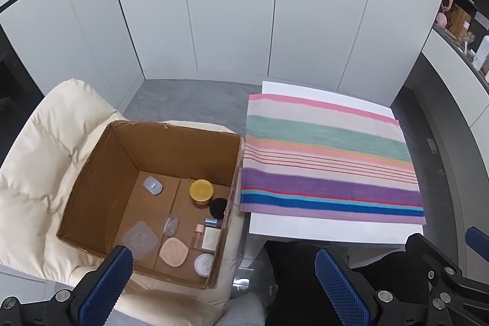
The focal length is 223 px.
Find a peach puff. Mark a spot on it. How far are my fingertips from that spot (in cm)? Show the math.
Where the fingertips would meet: pixel (222, 243), depth ≈ 13.1 cm
Peach puff: pixel (174, 251), depth ≈ 50.2 cm
Forward = object depth - fingertip depth = 50.2 - 13.1 = 37.1 cm
Right of the fingertips ≈ -11.5 cm
Down from the fingertips ≈ 12.1 cm
Straight-line distance = sqrt(forward^2 + right^2 + down^2) = sqrt(37.1^2 + (-11.5)^2 + 12.1^2) = 40.7 cm
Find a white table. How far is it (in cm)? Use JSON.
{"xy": [315, 232], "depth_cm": 49.0}
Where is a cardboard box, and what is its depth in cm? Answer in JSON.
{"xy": [87, 190], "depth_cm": 41.1}
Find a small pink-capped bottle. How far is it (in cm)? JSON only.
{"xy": [197, 235], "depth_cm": 52.9}
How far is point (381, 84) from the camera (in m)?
1.057
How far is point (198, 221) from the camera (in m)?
0.551
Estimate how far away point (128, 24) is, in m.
1.043
